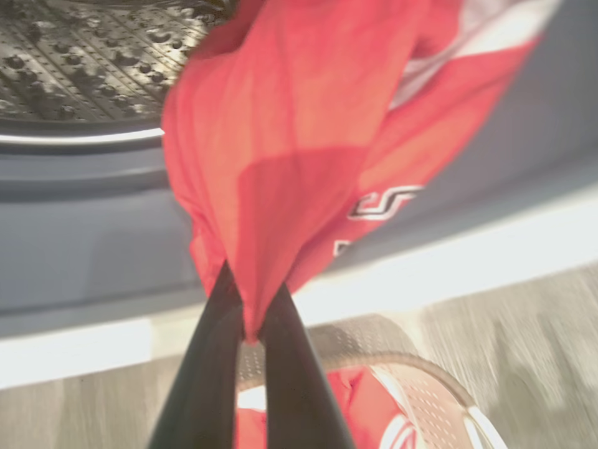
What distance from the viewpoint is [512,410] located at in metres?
0.43

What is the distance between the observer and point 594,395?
0.44 m

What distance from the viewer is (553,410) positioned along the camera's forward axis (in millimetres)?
434

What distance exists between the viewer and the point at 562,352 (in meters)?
0.46

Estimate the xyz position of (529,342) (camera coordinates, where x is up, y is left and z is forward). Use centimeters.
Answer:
(-17.1, -33.2, 46.3)

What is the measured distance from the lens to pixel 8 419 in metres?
0.37

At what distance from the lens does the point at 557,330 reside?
0.47 metres

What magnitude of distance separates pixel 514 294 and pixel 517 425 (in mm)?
181

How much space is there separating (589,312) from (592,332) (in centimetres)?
2.9

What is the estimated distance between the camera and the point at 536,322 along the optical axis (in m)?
0.47

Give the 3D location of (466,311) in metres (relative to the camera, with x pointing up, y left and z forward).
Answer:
(-0.129, -0.247, 0.475)

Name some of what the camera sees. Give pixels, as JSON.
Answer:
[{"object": "washing machine", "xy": [18, 249]}, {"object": "cream basket", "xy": [441, 381]}]

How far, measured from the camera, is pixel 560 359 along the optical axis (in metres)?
0.46
